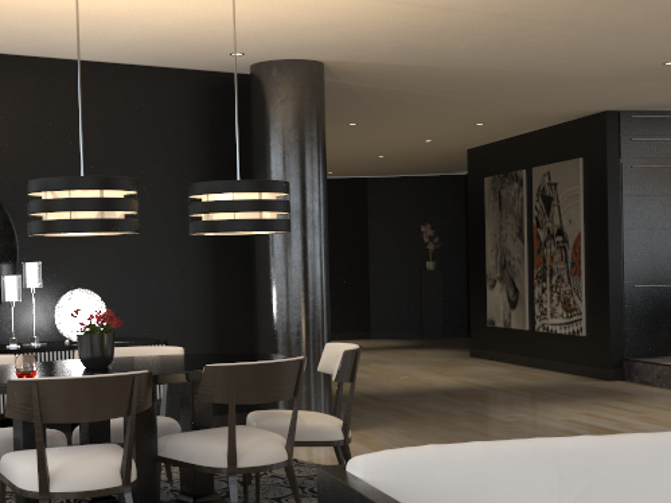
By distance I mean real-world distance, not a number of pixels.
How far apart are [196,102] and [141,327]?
1.74 metres

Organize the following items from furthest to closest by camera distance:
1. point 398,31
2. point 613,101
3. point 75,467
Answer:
point 613,101 → point 398,31 → point 75,467

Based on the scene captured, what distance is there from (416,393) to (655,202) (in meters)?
3.23

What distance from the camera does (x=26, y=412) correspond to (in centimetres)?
479

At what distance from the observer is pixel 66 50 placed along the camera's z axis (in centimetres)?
797

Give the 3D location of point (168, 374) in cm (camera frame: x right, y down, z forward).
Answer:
(-75, 55, 527)

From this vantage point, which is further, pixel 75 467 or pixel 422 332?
pixel 422 332

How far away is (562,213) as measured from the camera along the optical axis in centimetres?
1313

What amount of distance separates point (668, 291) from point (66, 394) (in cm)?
883

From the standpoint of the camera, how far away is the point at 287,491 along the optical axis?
637 centimetres

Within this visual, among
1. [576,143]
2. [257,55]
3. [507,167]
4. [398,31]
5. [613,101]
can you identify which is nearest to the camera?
[398,31]

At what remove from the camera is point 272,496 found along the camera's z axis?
6236mm

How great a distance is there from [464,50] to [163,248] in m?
2.59

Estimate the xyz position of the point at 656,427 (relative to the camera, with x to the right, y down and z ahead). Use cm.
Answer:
(233, 129, 880)

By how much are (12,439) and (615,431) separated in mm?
4642

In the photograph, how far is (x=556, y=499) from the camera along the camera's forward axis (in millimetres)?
2774

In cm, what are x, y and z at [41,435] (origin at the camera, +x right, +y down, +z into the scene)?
(-121, 76, 479)

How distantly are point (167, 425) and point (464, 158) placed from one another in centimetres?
1158

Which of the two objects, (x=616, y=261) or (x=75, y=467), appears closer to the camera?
(x=75, y=467)

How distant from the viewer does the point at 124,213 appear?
5895 millimetres

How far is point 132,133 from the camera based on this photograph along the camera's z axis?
856cm

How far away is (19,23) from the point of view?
7065 millimetres

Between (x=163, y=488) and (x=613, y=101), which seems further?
(x=613, y=101)
